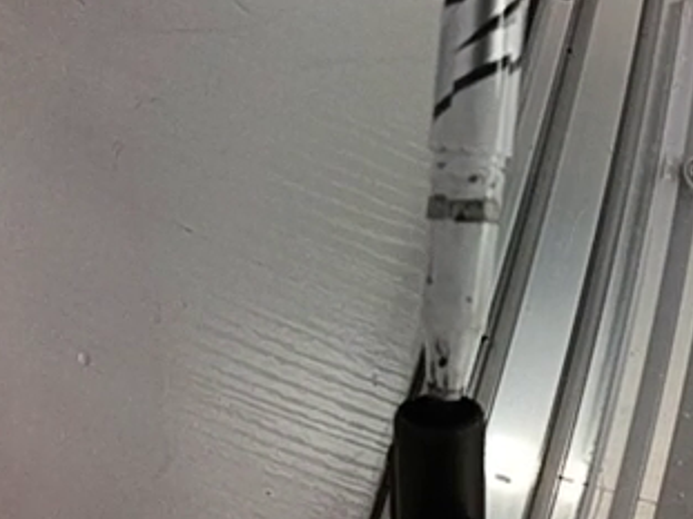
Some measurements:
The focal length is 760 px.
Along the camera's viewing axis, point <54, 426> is 19.9 cm out.
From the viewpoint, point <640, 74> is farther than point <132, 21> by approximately 4.1 cm.
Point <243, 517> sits 20.9 cm from the camera.
